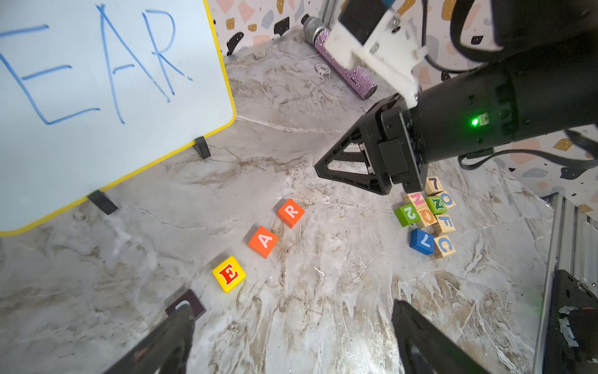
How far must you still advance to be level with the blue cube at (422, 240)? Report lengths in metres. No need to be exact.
0.20
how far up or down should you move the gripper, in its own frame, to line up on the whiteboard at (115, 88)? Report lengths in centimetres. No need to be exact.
up: 8
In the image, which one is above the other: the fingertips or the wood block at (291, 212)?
the wood block at (291, 212)
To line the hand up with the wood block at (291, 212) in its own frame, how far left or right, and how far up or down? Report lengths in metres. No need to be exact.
left: 0.01, down: 0.07
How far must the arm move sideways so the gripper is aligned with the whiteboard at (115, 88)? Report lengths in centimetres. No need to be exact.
left: 19
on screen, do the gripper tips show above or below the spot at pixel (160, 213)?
below
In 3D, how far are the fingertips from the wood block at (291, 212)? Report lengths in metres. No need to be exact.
0.21
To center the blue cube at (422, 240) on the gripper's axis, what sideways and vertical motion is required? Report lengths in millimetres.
right: 203, down: 124
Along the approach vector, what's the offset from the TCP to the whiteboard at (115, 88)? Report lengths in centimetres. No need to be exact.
19
